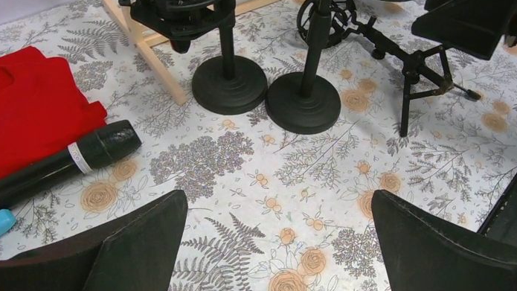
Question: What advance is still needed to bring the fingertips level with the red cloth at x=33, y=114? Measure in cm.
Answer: 19.5 cm

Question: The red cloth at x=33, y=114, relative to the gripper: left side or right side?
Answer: left

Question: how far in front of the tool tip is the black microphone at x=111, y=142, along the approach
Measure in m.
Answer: 0.159 m

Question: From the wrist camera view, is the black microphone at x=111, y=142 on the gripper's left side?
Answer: yes

